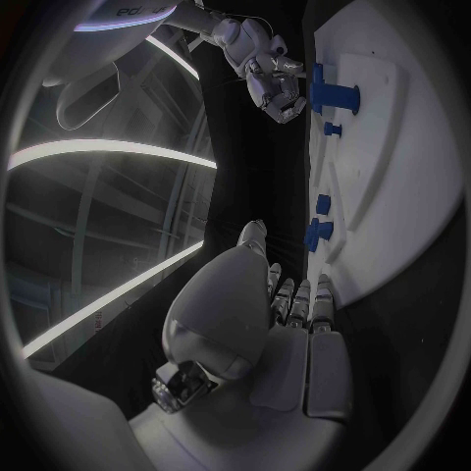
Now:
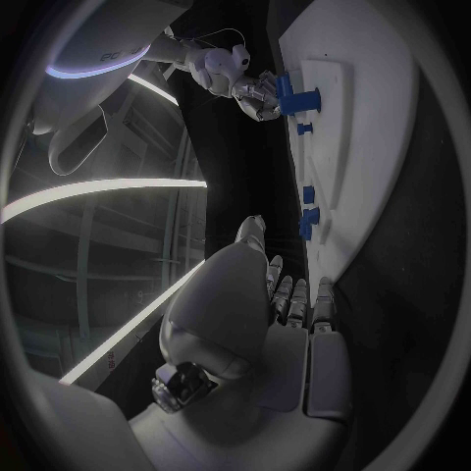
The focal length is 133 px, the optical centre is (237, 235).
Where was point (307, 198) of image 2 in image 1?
[321, 208]
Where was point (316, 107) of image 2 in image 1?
[352, 108]
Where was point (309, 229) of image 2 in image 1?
[316, 241]
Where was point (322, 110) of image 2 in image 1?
[359, 113]
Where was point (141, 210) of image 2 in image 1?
[148, 178]
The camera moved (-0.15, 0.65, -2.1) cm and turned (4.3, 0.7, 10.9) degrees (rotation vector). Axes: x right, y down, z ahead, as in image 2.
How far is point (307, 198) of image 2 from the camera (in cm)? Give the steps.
In image 1: (321, 208)
Lens distortion: too large to triangulate
Depth ≈ 17.1 cm
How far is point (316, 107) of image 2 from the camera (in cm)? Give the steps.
In image 1: (352, 108)
Lens distortion: too large to triangulate
Depth ≈ 8.6 cm
